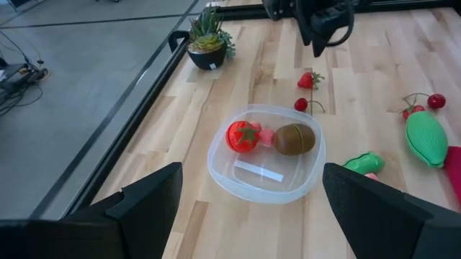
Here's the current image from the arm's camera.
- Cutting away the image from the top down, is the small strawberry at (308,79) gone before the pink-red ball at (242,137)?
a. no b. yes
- b. yes
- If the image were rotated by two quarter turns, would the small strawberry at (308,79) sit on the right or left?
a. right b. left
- b. left
